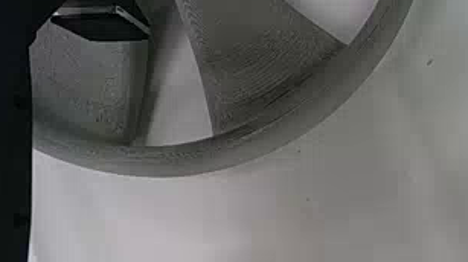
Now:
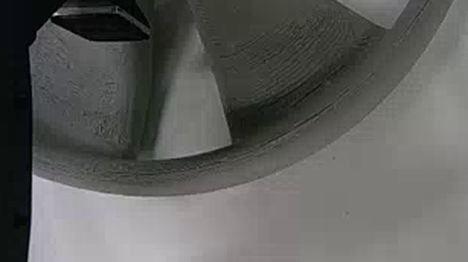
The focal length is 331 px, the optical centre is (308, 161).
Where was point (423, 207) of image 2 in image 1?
[370, 197]
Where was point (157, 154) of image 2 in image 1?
[149, 142]
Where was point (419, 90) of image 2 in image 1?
[373, 98]
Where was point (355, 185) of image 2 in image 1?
[316, 175]
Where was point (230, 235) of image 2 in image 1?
[209, 214]
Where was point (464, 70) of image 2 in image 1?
[411, 84]
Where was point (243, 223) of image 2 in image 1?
[220, 204]
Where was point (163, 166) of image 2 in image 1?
[154, 152]
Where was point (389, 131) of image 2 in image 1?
[346, 132]
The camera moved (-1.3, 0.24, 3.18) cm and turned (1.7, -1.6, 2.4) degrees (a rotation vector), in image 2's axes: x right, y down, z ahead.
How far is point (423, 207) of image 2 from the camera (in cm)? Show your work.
Match in image 1: (370, 197)
Lens distortion: small
Without the rotation = (370, 197) rotated by (-1.7, 1.6, -2.4) degrees = (382, 204)
Parallax in x = 382 - 423 = -41 px
Pixels from centre = 382 - 308 = 74 px
Depth = (focal length * move right - pixels from centre * move ahead) / parallax = (331 * (-1.3) - 74 * 3.18) / (-41) = (-430.3 - 235.32) / (-41) = -665.62 / (-41) = 16.2 cm
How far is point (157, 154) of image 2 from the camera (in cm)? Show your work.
Match in image 1: (149, 142)
Lens distortion: small
Without the rotation = (149, 142) rotated by (-1.7, 1.6, -2.4) degrees = (160, 158)
Parallax in y = 158 - 154 = 4 px, too small to triangulate
Estimated depth ~ 17.7 cm
